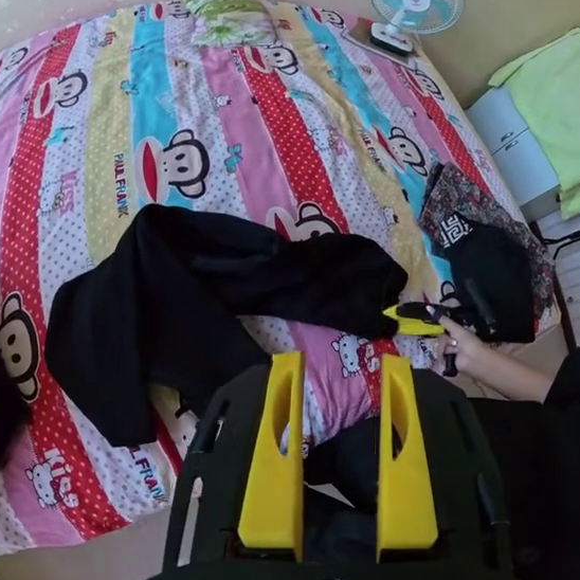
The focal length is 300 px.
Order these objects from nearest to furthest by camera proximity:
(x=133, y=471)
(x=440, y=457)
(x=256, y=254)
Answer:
(x=440, y=457)
(x=133, y=471)
(x=256, y=254)

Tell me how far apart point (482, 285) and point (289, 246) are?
0.492 meters

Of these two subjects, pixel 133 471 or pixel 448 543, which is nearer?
pixel 448 543

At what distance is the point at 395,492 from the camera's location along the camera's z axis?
0.058 m

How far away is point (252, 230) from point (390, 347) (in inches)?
13.79

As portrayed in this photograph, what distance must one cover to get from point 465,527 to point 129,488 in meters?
0.513

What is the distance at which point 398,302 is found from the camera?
61.5cm

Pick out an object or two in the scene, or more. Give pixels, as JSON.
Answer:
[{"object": "striped bed", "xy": [97, 120]}]

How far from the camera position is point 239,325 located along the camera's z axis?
0.501 metres

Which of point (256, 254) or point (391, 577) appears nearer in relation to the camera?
point (391, 577)

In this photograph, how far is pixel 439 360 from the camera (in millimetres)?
563

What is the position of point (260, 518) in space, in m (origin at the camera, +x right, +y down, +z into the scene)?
(-0.009, 0.052, 0.056)

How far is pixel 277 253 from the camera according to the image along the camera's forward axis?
0.545 metres

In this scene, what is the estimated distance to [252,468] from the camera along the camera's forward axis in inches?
2.75

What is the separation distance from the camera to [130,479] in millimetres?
379

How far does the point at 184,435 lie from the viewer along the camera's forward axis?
1.398 feet

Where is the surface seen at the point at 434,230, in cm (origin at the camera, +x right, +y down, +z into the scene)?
(37.0, -17.3, 72.8)
